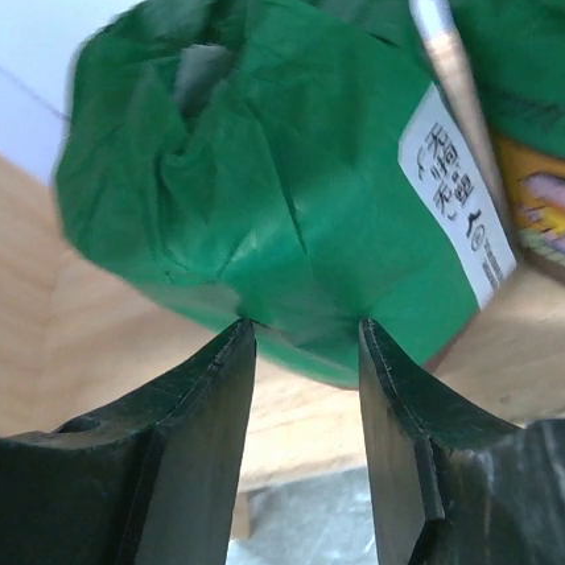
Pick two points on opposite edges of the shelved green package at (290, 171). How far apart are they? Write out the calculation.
Real size ≈ 10.4 cm
Edges: (83, 253), (447, 111)
Apparent size = sqrt((447 - 83)^2 + (253 - 111)^2) = 391 px
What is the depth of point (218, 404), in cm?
10.2
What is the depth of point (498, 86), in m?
0.12
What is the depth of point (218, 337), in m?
0.13
